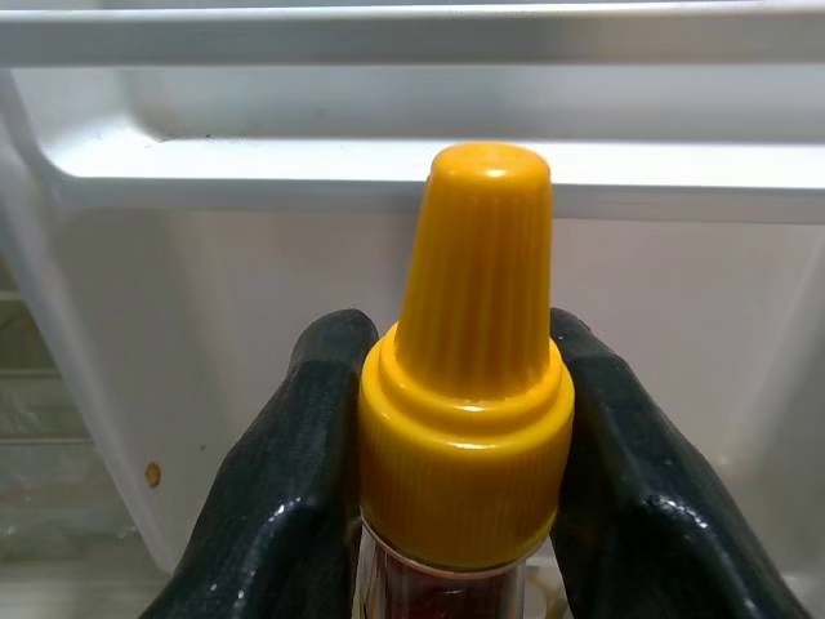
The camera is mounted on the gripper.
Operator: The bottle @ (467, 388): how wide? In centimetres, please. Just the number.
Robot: 2.5
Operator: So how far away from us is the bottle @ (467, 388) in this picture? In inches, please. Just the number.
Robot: 2.4
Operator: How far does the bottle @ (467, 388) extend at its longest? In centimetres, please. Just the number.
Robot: 5.4
